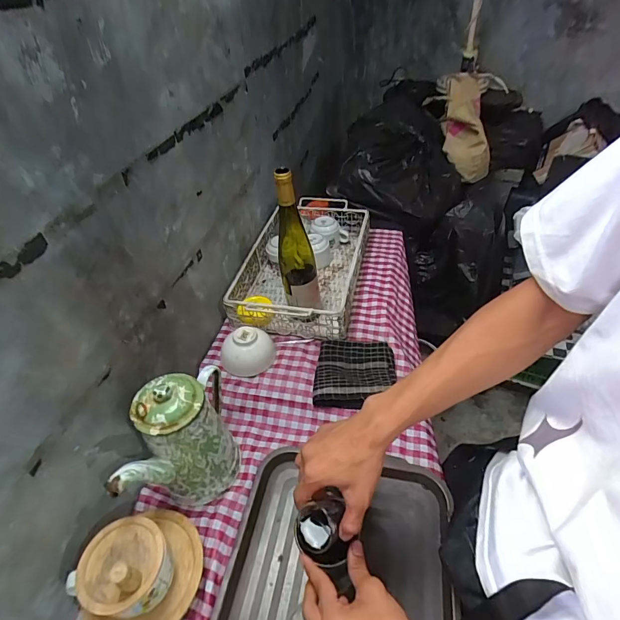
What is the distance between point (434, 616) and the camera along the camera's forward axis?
19.44 inches

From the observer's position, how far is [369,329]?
81.4cm

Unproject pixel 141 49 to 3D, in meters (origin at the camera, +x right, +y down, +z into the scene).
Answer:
(-0.213, -0.328, 0.486)

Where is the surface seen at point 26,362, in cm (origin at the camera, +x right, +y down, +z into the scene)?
(-29.3, 5.4, 39.8)

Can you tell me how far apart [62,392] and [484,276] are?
3.428 ft

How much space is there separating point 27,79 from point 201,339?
488mm

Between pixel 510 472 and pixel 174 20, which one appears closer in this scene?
pixel 510 472

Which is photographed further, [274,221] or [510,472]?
[274,221]

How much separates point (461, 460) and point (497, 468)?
132 millimetres

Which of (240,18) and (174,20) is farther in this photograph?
(240,18)

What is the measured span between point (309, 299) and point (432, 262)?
20.78 inches

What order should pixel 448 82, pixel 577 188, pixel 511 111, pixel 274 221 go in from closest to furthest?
pixel 577 188
pixel 274 221
pixel 448 82
pixel 511 111

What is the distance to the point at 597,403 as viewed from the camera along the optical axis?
30.7 cm

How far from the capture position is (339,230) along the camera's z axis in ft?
3.30

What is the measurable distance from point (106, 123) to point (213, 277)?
363 mm

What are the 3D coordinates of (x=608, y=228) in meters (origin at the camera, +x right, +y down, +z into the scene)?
(0.228, -0.062, 0.295)

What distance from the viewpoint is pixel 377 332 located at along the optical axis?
0.81 m

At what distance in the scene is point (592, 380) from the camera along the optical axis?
0.30 m

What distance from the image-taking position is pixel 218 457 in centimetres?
58.0

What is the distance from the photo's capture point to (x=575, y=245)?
334 millimetres

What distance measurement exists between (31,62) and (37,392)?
0.33 m

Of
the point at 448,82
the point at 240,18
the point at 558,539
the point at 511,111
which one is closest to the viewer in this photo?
the point at 558,539

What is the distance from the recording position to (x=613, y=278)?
0.31 metres
